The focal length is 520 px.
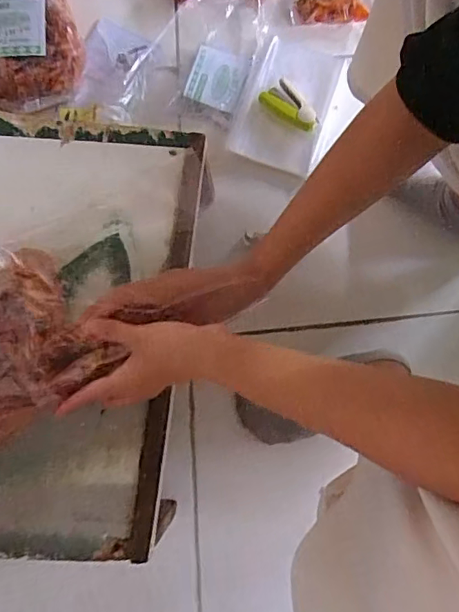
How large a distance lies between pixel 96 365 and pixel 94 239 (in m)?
0.133

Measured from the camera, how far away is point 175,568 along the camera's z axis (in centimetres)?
61.9

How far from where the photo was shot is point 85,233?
20.29 inches

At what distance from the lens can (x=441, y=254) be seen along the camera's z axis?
65.5 centimetres

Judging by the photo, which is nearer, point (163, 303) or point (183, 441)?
point (163, 303)

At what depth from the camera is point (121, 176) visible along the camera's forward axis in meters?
0.518

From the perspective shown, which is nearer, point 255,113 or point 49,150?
point 49,150

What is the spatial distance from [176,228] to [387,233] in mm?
301

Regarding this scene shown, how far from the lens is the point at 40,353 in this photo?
45.3 centimetres

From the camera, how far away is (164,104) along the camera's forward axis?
71.8 cm

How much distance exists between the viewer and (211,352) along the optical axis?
1.235 ft

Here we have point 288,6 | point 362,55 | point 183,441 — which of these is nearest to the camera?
point 362,55

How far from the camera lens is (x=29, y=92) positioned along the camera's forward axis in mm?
702

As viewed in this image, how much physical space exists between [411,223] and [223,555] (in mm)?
450

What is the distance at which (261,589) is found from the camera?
0.599 m

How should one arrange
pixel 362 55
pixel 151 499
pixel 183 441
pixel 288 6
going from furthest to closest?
pixel 288 6
pixel 183 441
pixel 362 55
pixel 151 499

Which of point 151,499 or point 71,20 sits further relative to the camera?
point 71,20

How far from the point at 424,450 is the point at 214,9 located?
696mm

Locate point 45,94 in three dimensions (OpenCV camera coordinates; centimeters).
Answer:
(-25.1, -29.4, 70.8)

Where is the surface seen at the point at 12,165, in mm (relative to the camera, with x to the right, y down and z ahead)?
(-213, -144, 529)

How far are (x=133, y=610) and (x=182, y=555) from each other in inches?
2.78

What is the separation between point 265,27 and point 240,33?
0.045 m

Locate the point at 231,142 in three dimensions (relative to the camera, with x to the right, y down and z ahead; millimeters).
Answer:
(4, -227, 690)
